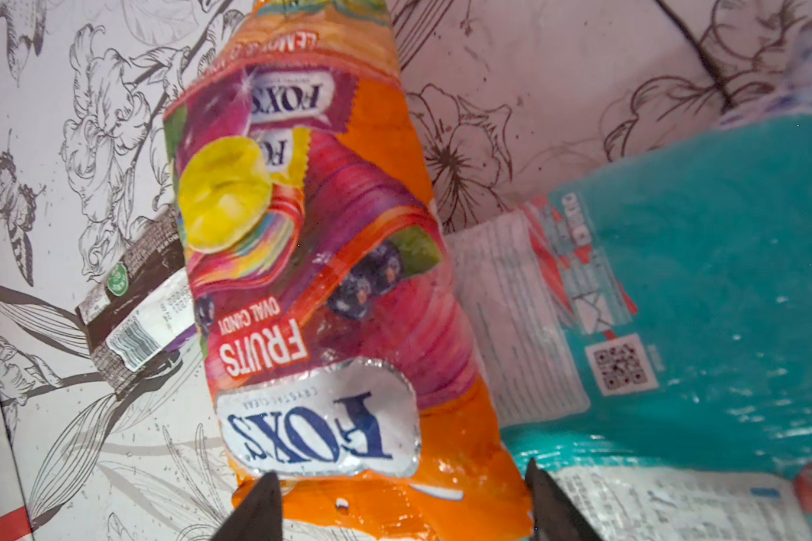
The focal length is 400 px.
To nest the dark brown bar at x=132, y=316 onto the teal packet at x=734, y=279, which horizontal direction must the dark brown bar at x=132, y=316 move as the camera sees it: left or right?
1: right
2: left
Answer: 1
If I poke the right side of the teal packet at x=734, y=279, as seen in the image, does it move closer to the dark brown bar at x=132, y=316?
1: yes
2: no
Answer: 1
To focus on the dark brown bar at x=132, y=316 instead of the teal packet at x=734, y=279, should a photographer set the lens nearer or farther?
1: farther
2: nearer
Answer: 1
